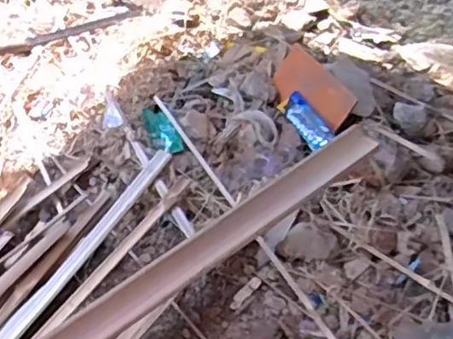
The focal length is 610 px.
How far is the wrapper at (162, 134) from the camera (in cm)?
115.1
